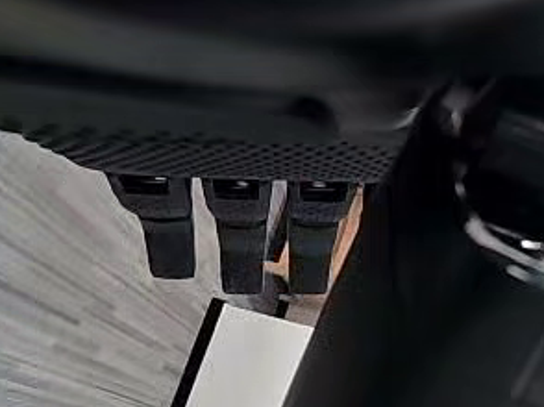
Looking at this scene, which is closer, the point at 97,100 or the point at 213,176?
the point at 97,100

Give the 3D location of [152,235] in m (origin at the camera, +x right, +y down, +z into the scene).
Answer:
(-0.040, 0.011, 0.188)

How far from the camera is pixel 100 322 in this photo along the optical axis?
4.187 ft

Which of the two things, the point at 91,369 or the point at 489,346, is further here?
the point at 91,369

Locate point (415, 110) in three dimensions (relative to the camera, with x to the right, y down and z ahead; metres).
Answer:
(0.017, -0.011, 0.067)

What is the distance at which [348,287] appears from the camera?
69 mm

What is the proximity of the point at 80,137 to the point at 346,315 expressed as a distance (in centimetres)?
4.9

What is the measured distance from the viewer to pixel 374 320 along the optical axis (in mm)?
63

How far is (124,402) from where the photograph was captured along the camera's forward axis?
1.389 m

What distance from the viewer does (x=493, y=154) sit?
0.205 ft

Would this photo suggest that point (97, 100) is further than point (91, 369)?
No

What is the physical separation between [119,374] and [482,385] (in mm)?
1416

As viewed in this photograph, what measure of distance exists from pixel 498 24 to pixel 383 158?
5.6 centimetres

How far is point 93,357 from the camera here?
1.263m

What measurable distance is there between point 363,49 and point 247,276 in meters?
0.148

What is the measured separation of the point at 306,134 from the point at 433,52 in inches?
1.17

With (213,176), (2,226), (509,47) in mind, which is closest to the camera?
(509,47)

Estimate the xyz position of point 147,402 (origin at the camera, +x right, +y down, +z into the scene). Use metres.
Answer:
(-0.341, 0.540, 1.476)

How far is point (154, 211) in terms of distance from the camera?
17.6 centimetres

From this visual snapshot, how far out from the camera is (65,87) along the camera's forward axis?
0.065 metres

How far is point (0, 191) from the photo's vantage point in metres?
1.010

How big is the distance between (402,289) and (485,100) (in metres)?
0.022

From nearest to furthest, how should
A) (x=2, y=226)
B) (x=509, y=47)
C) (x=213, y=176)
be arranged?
(x=509, y=47) < (x=213, y=176) < (x=2, y=226)
